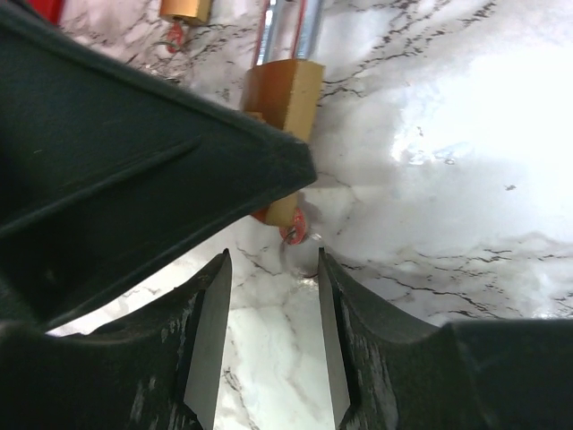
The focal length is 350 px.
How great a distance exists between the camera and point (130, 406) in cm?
6.0

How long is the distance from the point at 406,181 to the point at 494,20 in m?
0.06

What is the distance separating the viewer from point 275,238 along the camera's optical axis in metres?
0.17

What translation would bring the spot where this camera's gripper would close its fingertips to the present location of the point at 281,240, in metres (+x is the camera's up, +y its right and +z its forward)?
(0.009, 0.003, 0.018)

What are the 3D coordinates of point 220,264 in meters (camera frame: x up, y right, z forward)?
(-0.018, -0.025, 0.131)

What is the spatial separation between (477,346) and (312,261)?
126 millimetres

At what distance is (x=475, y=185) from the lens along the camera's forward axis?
4.78 inches

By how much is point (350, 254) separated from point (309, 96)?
6.8cm

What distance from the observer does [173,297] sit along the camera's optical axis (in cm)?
9.8

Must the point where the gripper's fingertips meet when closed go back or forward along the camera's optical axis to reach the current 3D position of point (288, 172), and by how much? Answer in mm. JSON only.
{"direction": "back", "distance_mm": 48}

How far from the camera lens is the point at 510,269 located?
11.8 centimetres

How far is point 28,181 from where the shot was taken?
7.5 centimetres

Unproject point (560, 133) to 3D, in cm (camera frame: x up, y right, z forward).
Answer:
(2.6, 8.4, 10.8)

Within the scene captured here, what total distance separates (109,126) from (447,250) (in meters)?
0.12

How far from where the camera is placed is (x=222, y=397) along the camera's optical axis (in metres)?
0.20

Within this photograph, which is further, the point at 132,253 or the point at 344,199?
the point at 344,199

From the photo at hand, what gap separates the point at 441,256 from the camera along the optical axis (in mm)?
129

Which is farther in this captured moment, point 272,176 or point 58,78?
point 272,176

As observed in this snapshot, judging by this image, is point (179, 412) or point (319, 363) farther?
point (319, 363)

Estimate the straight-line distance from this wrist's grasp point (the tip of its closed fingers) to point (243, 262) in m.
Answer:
0.04

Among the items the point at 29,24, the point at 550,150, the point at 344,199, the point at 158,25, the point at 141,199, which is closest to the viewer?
the point at 29,24

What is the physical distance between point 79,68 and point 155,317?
5.8cm

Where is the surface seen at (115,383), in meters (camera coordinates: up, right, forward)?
(-0.026, -0.027, 0.054)

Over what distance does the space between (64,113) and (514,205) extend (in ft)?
0.43

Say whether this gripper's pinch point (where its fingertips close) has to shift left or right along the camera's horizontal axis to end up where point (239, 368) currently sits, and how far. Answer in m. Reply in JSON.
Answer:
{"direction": "left", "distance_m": 0.020}

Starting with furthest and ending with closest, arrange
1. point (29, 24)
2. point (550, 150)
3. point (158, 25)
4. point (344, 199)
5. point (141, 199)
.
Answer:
point (158, 25) → point (344, 199) → point (550, 150) → point (141, 199) → point (29, 24)

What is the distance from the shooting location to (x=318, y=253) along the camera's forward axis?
0.515ft
